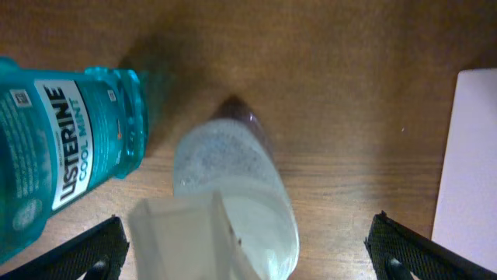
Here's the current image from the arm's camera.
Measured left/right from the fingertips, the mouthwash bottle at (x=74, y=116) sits 81 mm to the left.
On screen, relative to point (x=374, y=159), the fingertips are lower.
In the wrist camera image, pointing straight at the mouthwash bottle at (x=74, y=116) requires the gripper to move up.
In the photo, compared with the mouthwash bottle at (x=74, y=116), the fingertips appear lower.
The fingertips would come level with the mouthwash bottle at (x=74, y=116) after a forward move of 39 mm.
